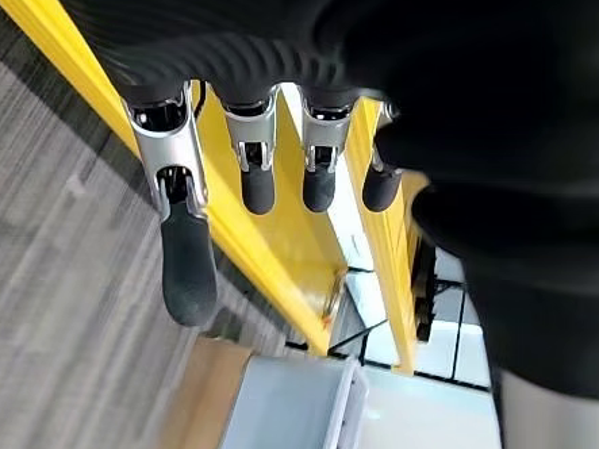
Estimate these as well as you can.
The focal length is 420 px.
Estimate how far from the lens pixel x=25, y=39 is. 56.7 cm
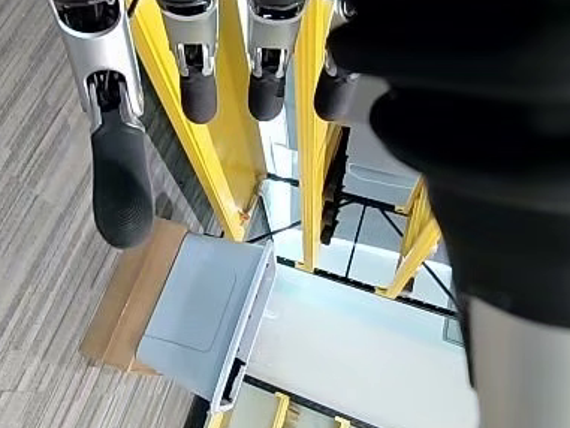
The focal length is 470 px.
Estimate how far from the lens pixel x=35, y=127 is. 78.5 cm
